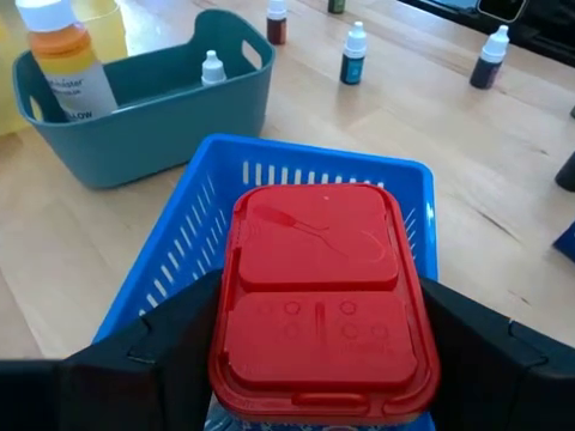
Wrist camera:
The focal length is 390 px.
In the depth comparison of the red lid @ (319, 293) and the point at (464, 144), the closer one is the red lid @ (319, 293).
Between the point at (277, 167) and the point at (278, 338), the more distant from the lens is the point at (277, 167).
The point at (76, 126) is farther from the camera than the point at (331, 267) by 10.8 centimetres.
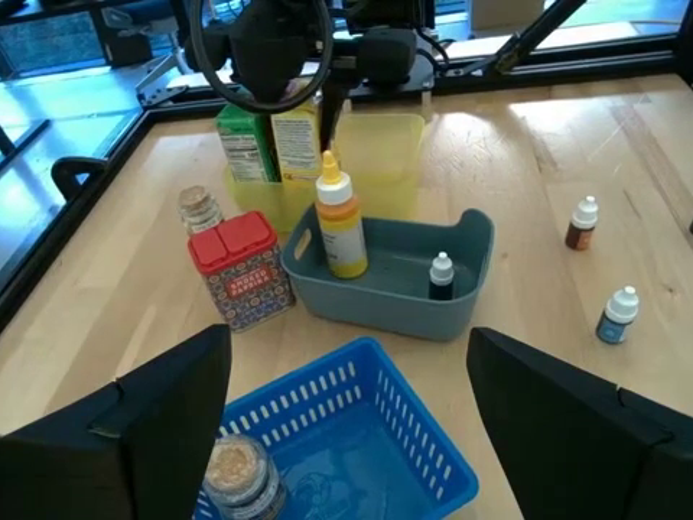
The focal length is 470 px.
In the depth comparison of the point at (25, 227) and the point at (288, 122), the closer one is the point at (288, 122).
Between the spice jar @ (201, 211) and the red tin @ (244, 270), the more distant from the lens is the spice jar.
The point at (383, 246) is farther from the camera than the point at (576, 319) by 6.5 centimetres.
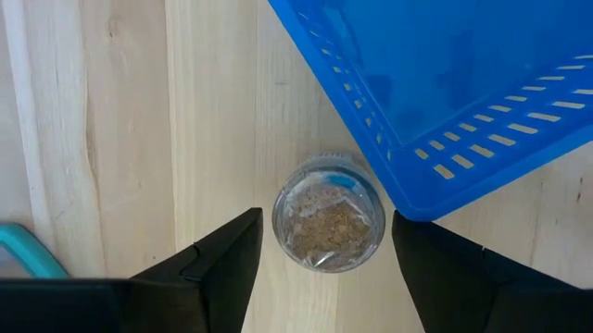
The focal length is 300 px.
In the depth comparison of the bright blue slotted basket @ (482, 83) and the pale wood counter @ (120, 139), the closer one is the bright blue slotted basket.
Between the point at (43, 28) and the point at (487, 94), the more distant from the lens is the point at (43, 28).
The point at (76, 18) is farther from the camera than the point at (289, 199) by 5.8 centimetres.
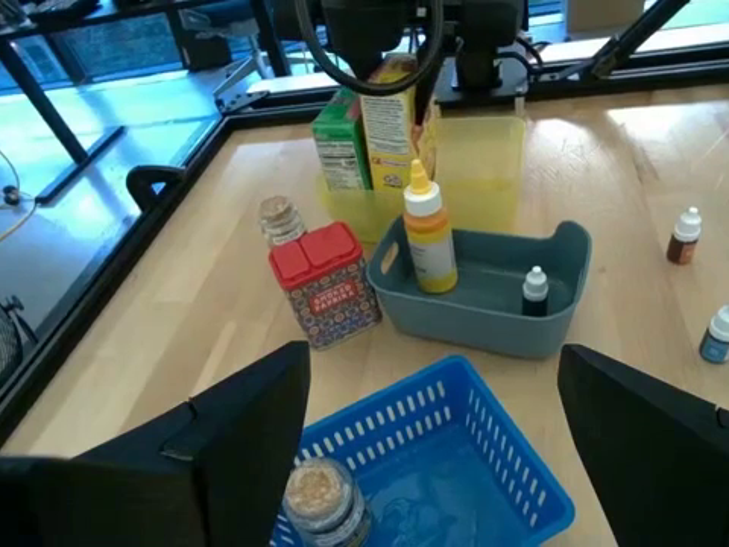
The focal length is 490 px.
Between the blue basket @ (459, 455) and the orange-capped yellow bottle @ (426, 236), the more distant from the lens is the orange-capped yellow bottle.
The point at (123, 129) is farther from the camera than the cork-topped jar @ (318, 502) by 280.5 centimetres.
